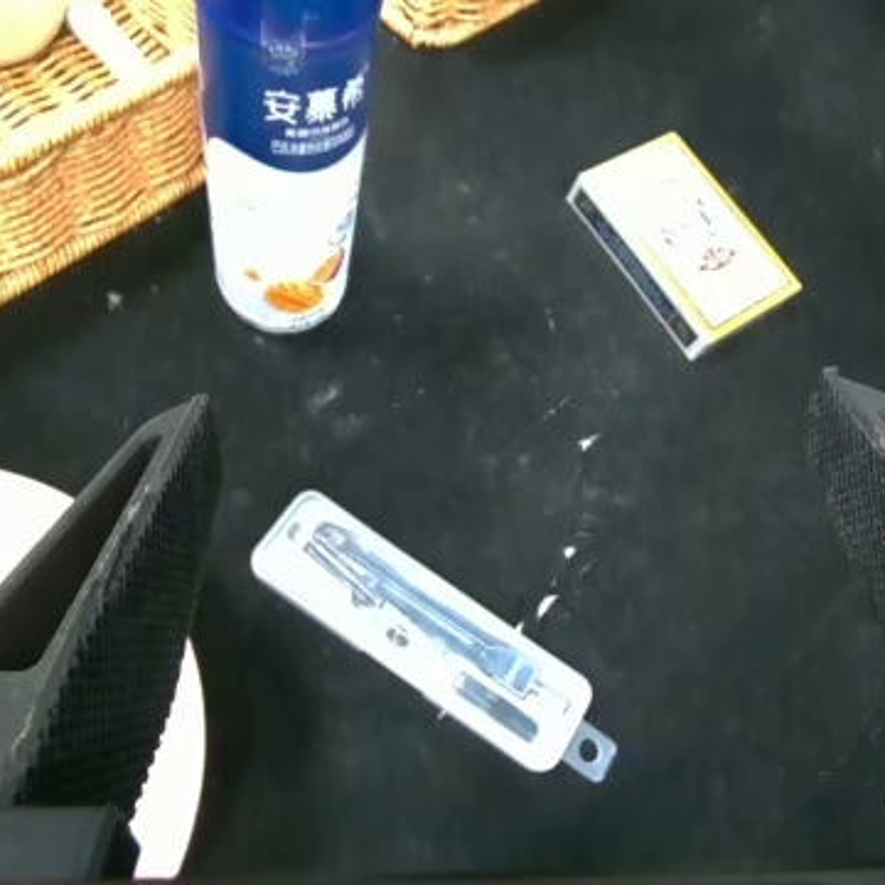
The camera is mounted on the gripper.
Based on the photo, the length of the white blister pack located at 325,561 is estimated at fourteen centimetres.
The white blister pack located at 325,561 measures four centimetres across.
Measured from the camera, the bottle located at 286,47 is nineteen centimetres away.
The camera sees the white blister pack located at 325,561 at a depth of twenty-eight centimetres.
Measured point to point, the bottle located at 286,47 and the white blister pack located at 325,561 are sixteen centimetres apart.
